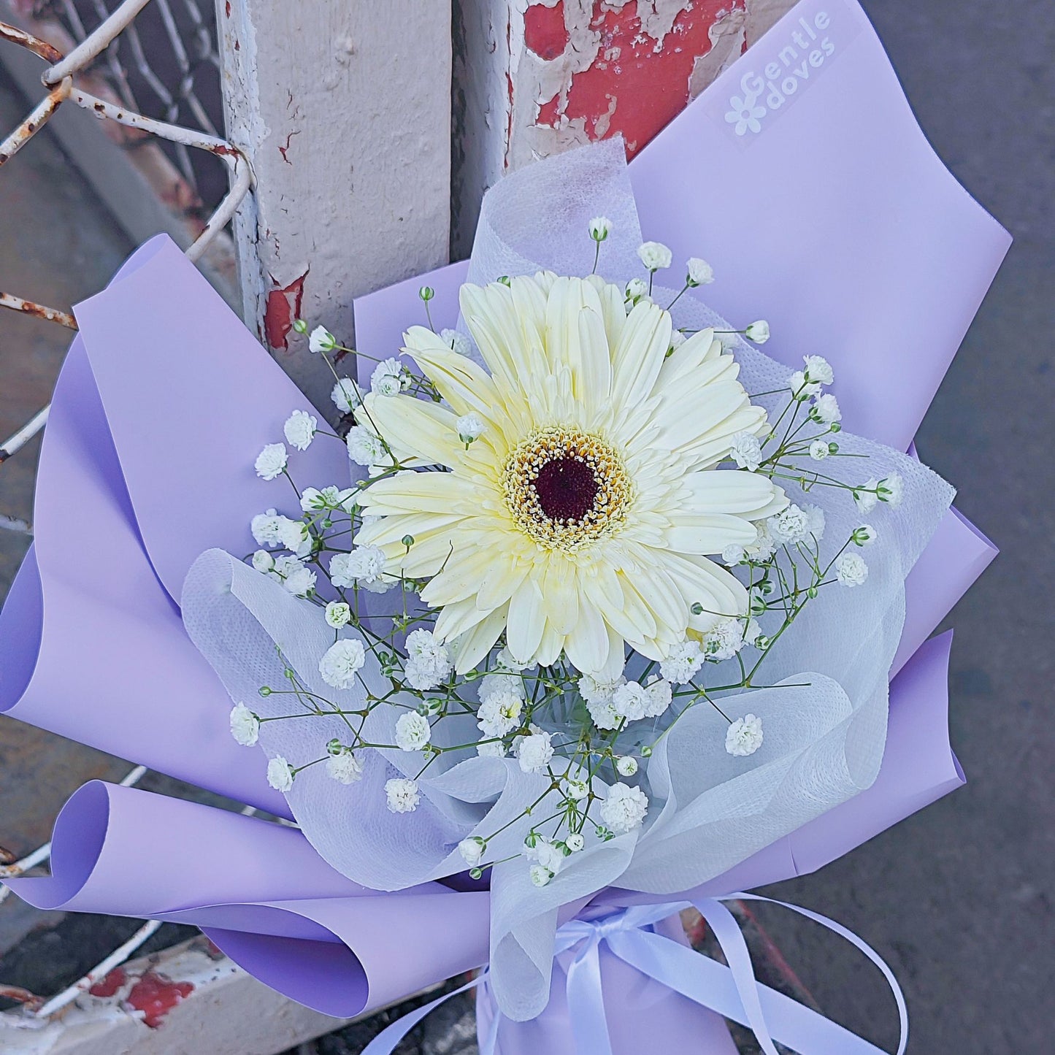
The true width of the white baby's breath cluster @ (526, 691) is 18.5 centimetres.
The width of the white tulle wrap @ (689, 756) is 20.3 centimetres.
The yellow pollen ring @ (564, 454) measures 3.3 centimetres across.
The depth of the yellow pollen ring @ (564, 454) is 43.4 centimetres.
